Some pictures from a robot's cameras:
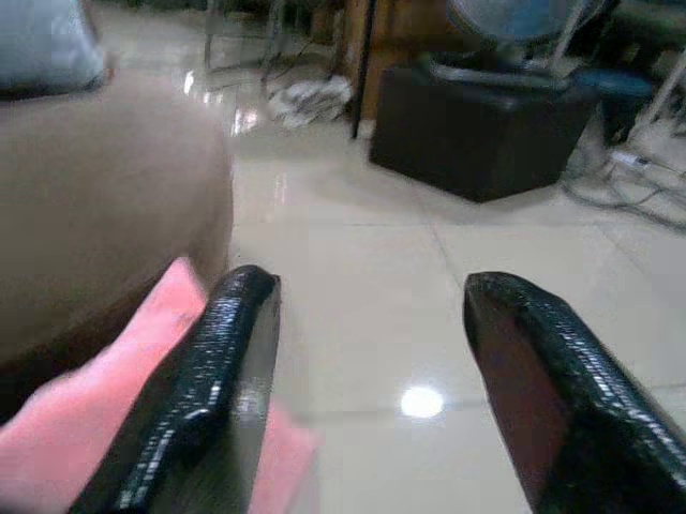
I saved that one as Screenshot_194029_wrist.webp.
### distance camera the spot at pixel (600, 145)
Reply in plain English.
The spot at pixel (600, 145) lies at roughly 135.7 centimetres from the camera.

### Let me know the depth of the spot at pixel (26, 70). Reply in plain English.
In this image, the depth of the spot at pixel (26, 70) is roughly 61.5 centimetres.

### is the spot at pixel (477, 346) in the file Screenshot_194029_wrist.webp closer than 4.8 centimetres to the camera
No

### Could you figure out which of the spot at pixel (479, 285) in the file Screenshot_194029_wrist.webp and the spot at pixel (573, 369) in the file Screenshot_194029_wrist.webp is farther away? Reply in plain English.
Depth comparison of the spot at pixel (479, 285) in the file Screenshot_194029_wrist.webp and the spot at pixel (573, 369) in the file Screenshot_194029_wrist.webp: the farther is the spot at pixel (479, 285) in the file Screenshot_194029_wrist.webp.

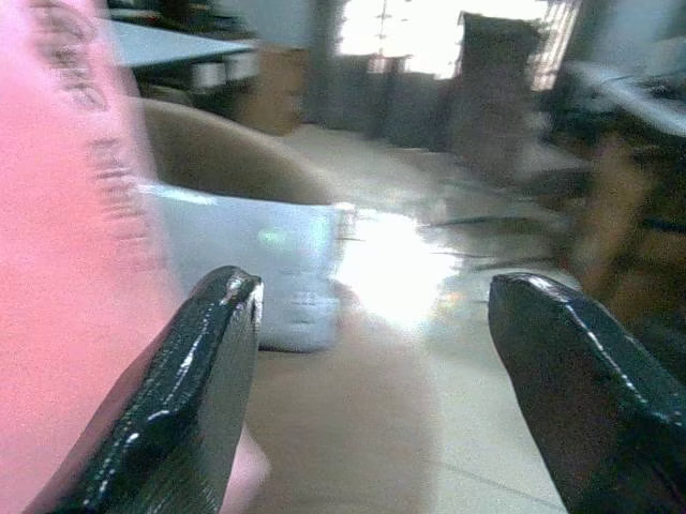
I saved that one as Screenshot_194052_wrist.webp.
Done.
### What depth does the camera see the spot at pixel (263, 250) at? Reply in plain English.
Relative to the camera, the spot at pixel (263, 250) sits at a depth of 60.7 centimetres.

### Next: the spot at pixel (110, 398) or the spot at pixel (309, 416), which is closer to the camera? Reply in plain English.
Looking at the spot at pixel (110, 398) and the spot at pixel (309, 416), the camera sits closer to the spot at pixel (110, 398).

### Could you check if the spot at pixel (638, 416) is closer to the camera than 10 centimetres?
Yes

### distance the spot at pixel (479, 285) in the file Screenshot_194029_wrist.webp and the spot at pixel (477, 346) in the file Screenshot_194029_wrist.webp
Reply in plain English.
The Euclidean distance from the spot at pixel (479, 285) in the file Screenshot_194029_wrist.webp to the spot at pixel (477, 346) in the file Screenshot_194029_wrist.webp measures 1.4 centimetres.

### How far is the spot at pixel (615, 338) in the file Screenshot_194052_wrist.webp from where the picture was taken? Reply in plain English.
Relative to the camera, the spot at pixel (615, 338) in the file Screenshot_194052_wrist.webp sits at a depth of 6.9 centimetres.

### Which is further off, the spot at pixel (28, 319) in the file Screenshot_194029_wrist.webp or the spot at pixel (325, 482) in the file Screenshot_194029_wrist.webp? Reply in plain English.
When the spot at pixel (28, 319) in the file Screenshot_194029_wrist.webp and the spot at pixel (325, 482) in the file Screenshot_194029_wrist.webp are compared by camera distance, the farther is the spot at pixel (325, 482) in the file Screenshot_194029_wrist.webp.

